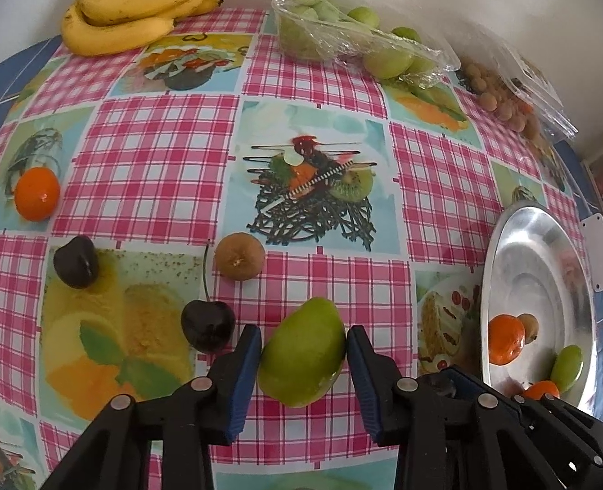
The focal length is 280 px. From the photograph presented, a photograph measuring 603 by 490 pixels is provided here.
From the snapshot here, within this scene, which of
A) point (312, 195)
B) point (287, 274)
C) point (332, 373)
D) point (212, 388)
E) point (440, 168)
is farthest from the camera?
point (440, 168)

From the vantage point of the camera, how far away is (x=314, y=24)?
0.175 m

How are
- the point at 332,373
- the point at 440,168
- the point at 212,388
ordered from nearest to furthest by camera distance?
the point at 212,388 → the point at 332,373 → the point at 440,168

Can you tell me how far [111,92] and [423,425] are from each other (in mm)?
300

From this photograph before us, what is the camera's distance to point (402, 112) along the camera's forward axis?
227 millimetres

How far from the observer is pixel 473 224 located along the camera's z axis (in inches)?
8.06

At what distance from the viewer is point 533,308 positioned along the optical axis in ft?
0.638

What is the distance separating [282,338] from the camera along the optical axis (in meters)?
0.117

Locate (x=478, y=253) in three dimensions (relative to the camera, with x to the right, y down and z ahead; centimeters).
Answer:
(14.7, 0.6, 19.6)

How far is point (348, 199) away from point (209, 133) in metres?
0.109

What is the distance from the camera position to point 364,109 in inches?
8.51

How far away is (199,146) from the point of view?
6.90 inches

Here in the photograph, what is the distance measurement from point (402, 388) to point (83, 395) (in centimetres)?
17.2

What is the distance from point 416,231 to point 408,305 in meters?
0.055

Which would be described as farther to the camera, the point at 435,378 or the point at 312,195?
the point at 312,195

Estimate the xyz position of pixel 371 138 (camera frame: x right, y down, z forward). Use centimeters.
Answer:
(5.7, -8.7, 20.8)

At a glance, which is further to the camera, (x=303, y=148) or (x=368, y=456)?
(x=303, y=148)

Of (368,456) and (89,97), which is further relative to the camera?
(89,97)

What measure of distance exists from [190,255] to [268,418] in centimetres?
10.3

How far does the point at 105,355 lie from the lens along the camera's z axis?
0.399ft

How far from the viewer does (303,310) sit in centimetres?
12.8

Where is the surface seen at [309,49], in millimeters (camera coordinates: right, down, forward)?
(7, -178, 206)

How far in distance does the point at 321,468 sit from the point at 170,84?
11.95 inches
